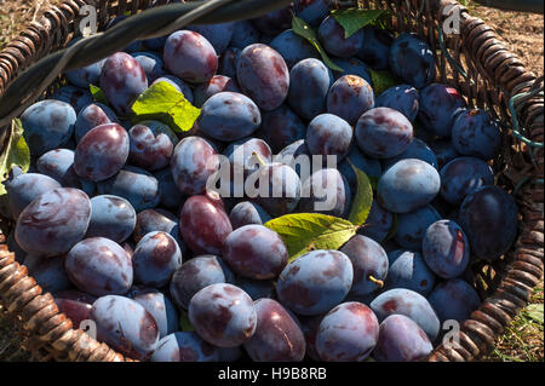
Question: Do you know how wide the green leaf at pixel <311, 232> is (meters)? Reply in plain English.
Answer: The breadth of the green leaf at pixel <311, 232> is about 0.022 meters.

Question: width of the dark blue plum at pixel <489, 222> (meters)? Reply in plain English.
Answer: The real width of the dark blue plum at pixel <489, 222> is roughly 0.035 meters.

